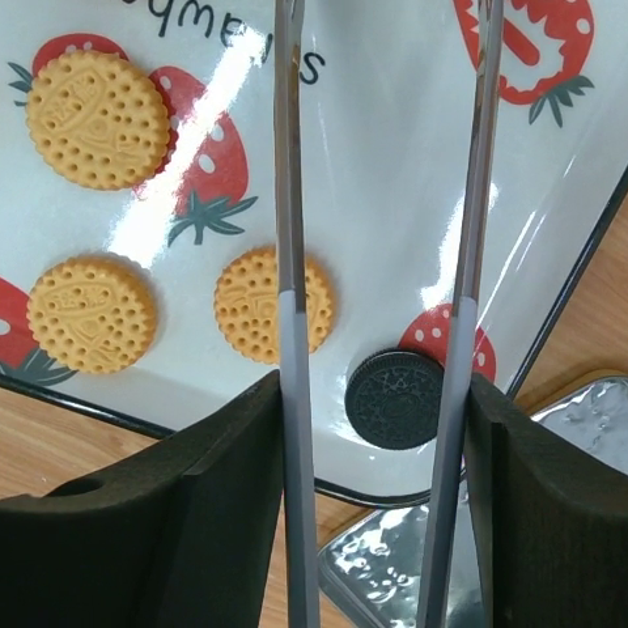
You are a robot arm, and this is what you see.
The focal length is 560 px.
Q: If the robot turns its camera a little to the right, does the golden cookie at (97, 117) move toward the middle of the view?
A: no
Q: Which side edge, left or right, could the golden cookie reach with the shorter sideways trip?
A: left
